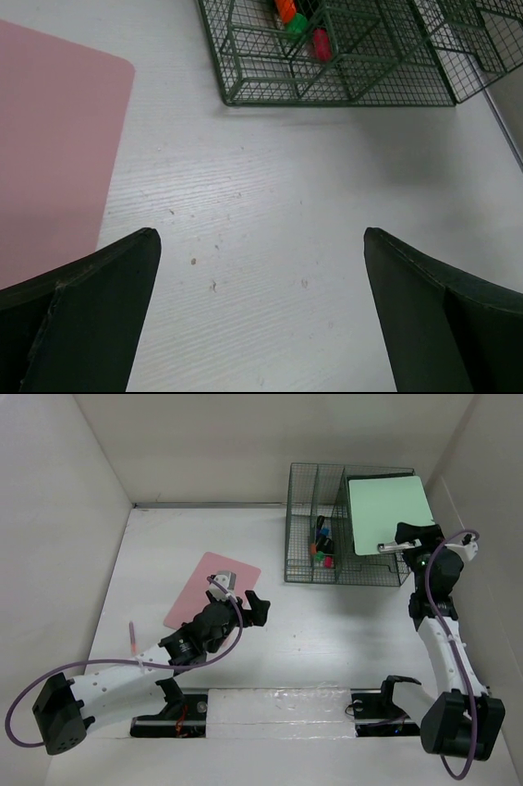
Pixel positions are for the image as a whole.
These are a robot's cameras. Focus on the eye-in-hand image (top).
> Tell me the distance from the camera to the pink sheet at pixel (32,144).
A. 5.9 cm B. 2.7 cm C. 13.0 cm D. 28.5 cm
D
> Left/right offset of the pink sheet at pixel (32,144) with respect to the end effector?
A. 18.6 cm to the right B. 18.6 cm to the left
B
